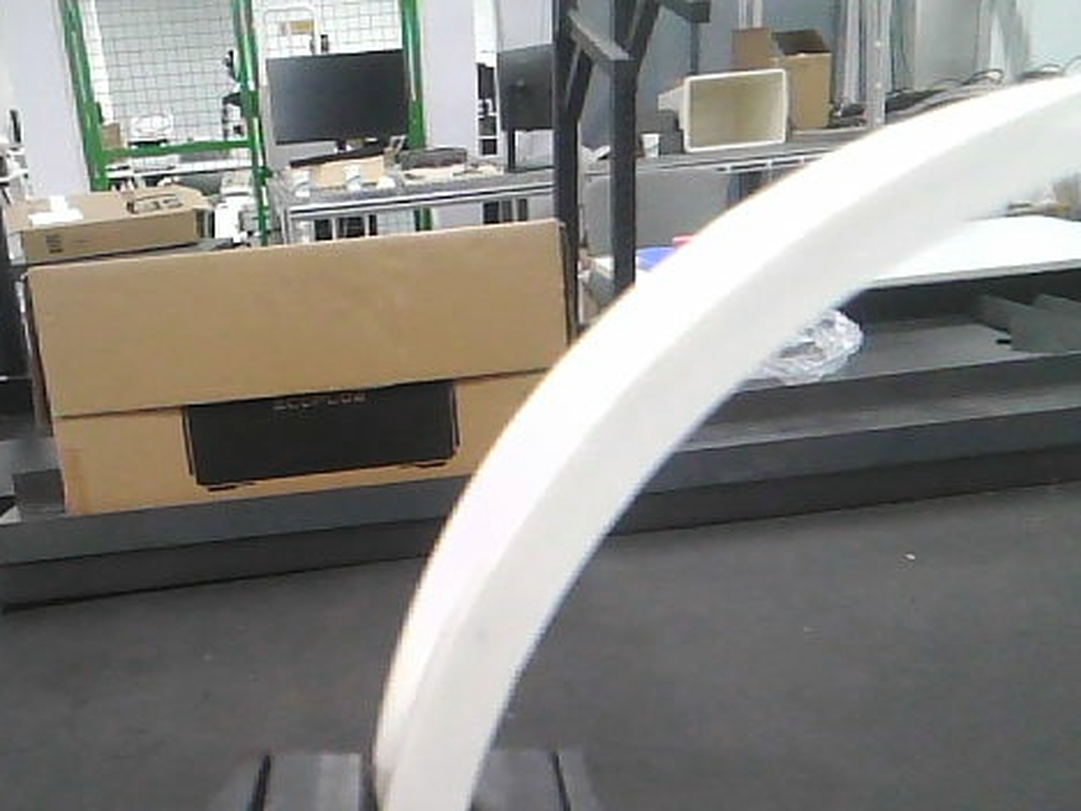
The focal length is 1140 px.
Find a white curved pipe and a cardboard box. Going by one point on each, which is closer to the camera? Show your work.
White curved pipe: pixel (675, 345), depth ≈ 8.3 cm
Cardboard box: pixel (243, 373), depth ≈ 97.5 cm
Compare the depths: 8.3 < 97.5
Closer: white curved pipe
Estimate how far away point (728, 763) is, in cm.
72.1
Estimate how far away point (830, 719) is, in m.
0.757
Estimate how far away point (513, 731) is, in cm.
77.2
